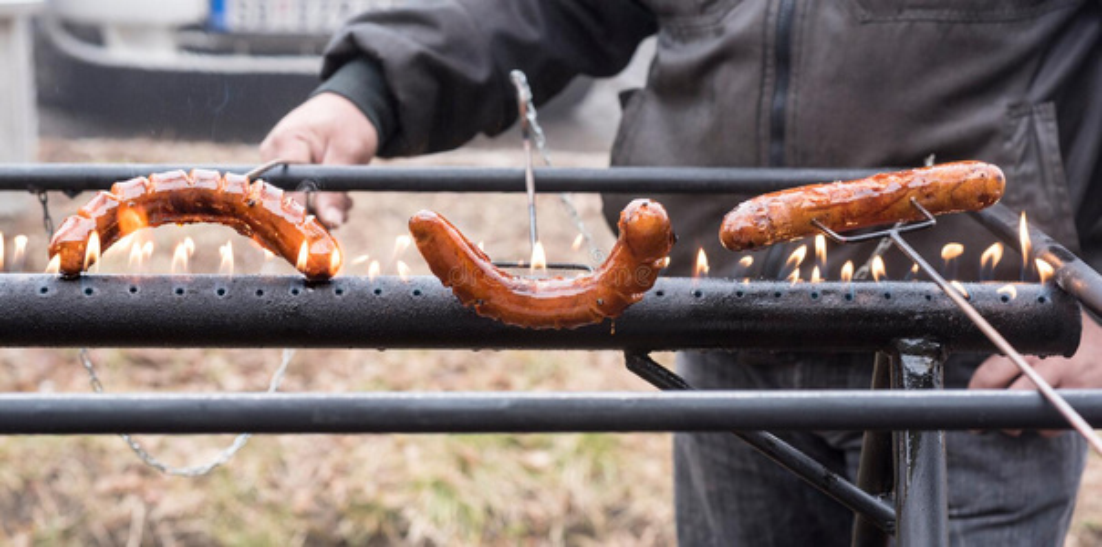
Prompt: What's the z-distance of the metal rod @ 781,453 from the camera?
Response: approx. 973 millimeters

Prompt: distance from camera to the grilled sausage @ 199,206?
Response: approx. 934 millimeters

Prompt: Report the depth value at pixel 272,336.
Response: approx. 914 millimeters

